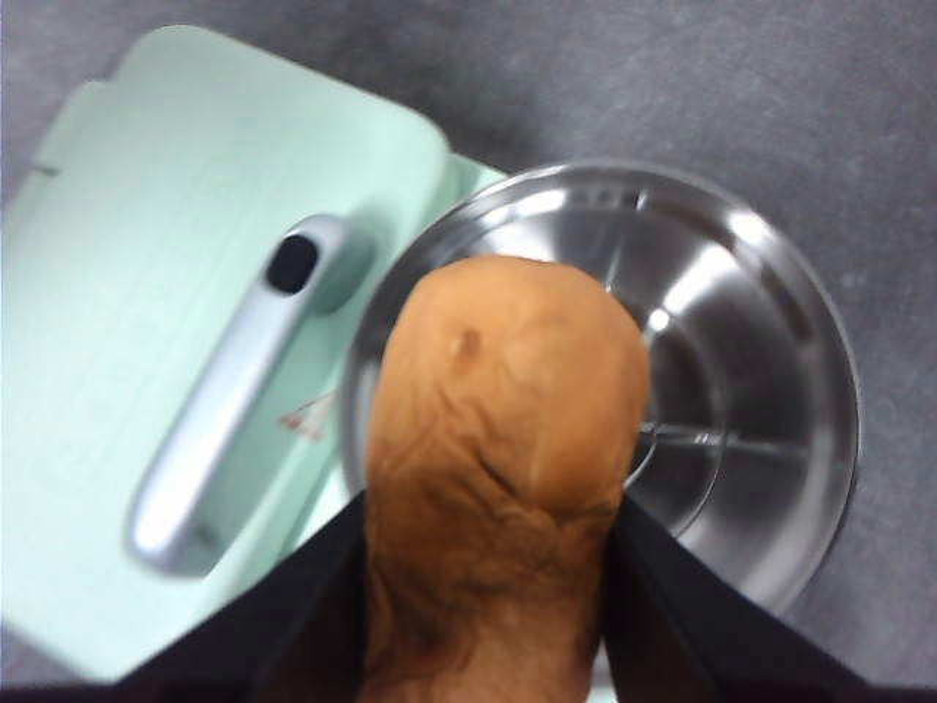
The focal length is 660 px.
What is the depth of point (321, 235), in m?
0.232
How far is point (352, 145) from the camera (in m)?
0.274
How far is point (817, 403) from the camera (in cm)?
20.1
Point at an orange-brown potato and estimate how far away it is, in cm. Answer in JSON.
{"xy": [513, 396], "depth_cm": 9.6}
